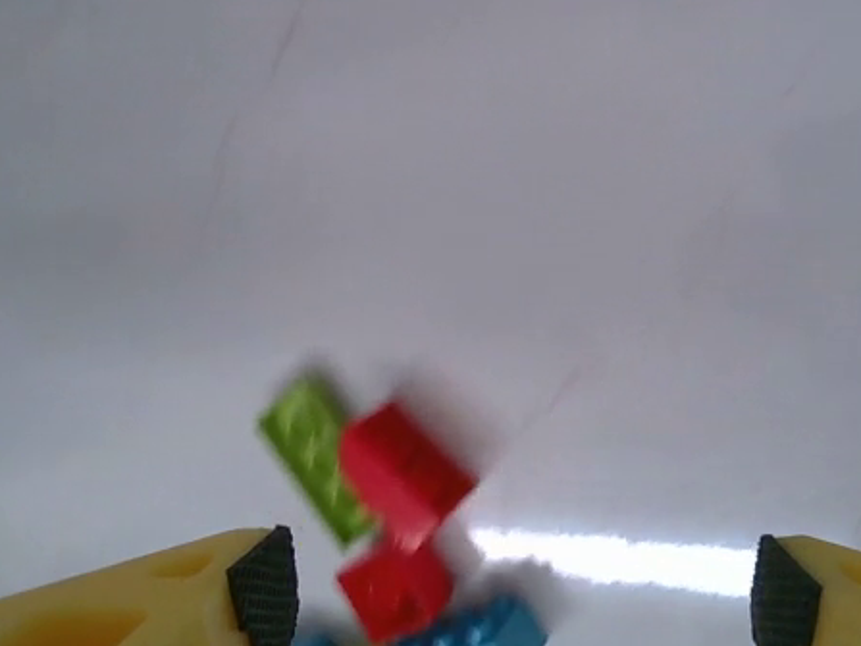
If this image were displayed mirrored, would the lime green lego at pixel <301, 425> show up on the left or right half?
Right.
Turn the image a quarter turn anticlockwise: which of the red lego at pixel <399, 589> or the lime green lego at pixel <301, 425> is then nearer the right-hand edge?
The red lego.
